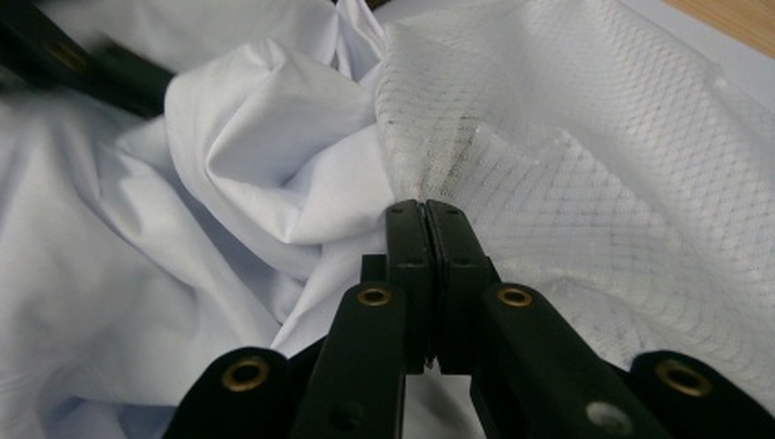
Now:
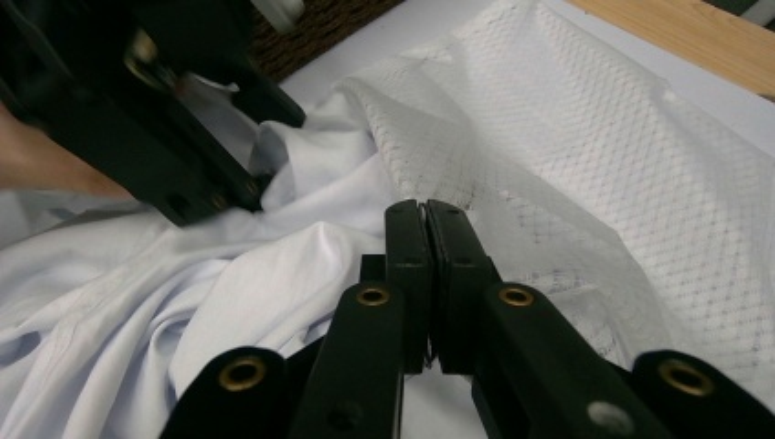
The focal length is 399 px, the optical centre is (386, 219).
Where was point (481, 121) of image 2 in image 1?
[522, 97]
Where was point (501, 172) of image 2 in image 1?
[543, 149]
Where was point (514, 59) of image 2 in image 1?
[559, 37]
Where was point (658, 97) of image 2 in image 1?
[710, 83]
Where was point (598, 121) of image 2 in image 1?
[645, 104]
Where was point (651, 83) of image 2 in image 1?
[704, 68]
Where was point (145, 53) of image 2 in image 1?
out of view
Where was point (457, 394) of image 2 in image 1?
hidden
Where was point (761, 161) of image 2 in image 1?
out of view
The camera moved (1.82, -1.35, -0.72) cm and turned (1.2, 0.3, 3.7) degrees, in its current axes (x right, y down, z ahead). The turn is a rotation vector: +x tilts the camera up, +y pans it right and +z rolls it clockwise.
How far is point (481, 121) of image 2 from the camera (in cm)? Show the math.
Same point in image 1: (522, 97)
Lens distortion: small
With the camera's turn undone = (522, 97) rotated by (-1.2, -0.3, -3.7) degrees = (511, 98)
Shift in x = 511 - 481 = 30 px
Pixels from centre = 511 - 386 = 125 px
Depth = (focal length * move right - pixels from centre * move ahead) / shift = (399 * 1.82 - 125 * (-0.72)) / 30 = (726.18 - (-90)) / 30 = 816.18 / 30 = 27.2 cm
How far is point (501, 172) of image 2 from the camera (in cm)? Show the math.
Same point in image 1: (543, 149)
Lens distortion: small
With the camera's turn undone = (543, 149) rotated by (-1.2, -0.3, -3.7) degrees = (535, 148)
Shift in x = 535 - 501 = 34 px
Pixels from centre = 535 - 386 = 149 px
Depth = (focal length * move right - pixels from centre * move ahead) / shift = (399 * 1.82 - 149 * (-0.72)) / 34 = (726.18 - (-107.28)) / 34 = 833.46 / 34 = 24.5 cm
